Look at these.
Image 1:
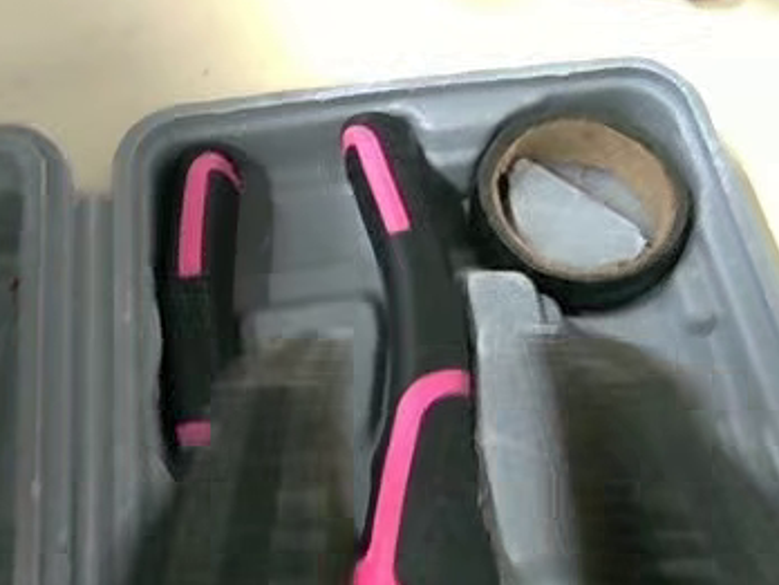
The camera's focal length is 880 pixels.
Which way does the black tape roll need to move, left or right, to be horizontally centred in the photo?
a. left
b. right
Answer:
a
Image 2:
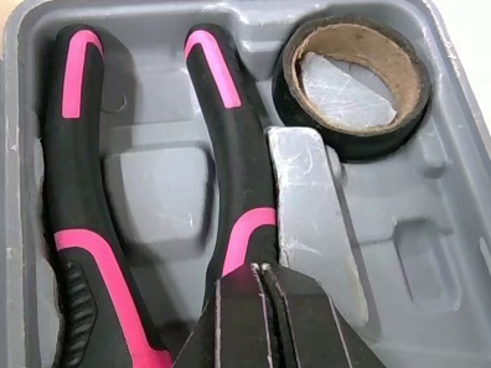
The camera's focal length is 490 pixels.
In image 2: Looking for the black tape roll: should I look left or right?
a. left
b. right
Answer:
b
